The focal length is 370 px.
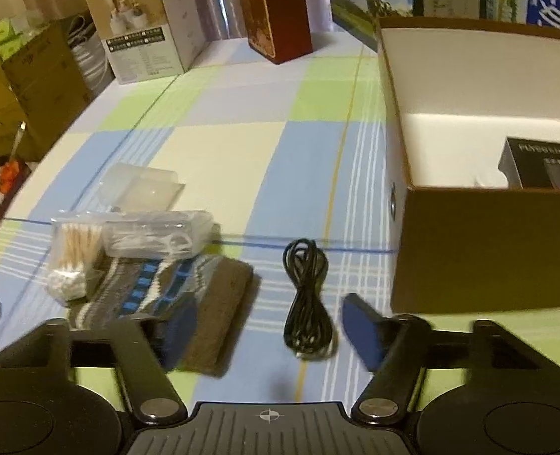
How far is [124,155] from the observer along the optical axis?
0.437 meters

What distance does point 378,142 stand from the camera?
37.4 centimetres

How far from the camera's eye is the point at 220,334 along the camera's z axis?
24.3cm

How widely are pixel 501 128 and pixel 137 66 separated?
549 mm

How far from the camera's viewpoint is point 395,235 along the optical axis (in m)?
0.223

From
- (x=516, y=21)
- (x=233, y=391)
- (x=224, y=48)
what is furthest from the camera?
(x=224, y=48)

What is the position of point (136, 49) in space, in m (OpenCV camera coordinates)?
(-0.233, -0.288, 0.525)

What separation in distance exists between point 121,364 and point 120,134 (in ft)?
1.538

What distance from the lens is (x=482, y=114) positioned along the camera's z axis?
36.8cm

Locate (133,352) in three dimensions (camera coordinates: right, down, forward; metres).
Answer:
(-0.032, 0.028, 0.075)

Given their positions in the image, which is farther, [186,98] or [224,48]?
[224,48]

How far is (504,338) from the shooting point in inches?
3.05

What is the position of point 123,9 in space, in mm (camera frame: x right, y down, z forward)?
(-241, -335, 467)

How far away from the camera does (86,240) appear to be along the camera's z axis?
0.964 ft

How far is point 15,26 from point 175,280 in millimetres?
1321

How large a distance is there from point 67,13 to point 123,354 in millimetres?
1937

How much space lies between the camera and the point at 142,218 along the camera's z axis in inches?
11.92

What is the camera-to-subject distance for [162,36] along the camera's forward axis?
1.660 ft

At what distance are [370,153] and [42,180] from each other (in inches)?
16.81

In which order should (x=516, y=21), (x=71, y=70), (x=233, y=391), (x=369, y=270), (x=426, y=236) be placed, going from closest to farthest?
1. (x=426, y=236)
2. (x=233, y=391)
3. (x=369, y=270)
4. (x=516, y=21)
5. (x=71, y=70)

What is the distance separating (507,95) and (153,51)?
0.514 metres

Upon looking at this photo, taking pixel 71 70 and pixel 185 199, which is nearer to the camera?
pixel 185 199

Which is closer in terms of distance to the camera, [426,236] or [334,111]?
[426,236]
